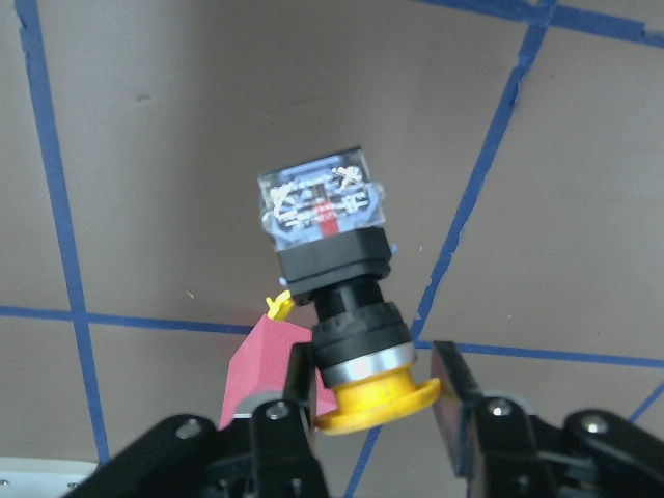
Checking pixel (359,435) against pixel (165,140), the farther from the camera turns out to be pixel (359,435).
